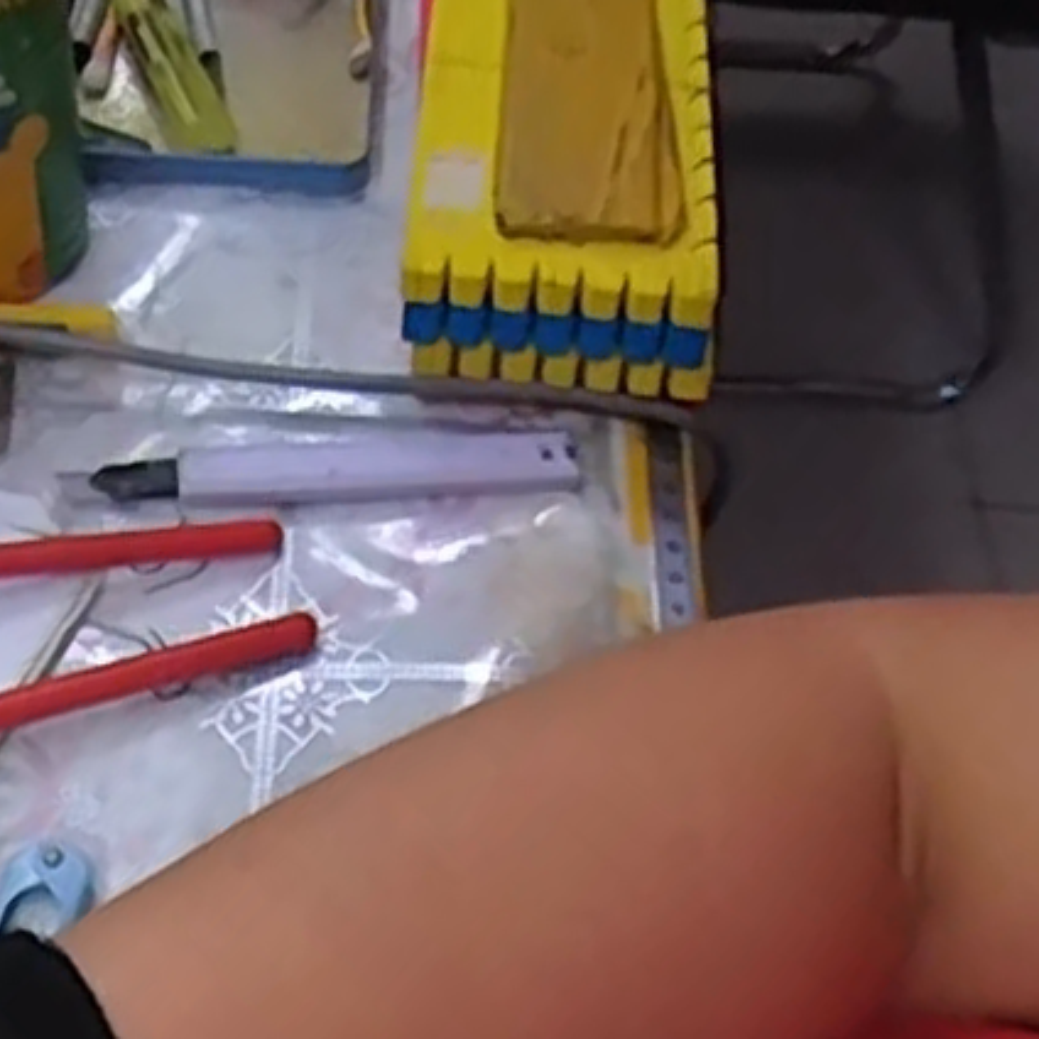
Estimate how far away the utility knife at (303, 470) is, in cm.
40.8
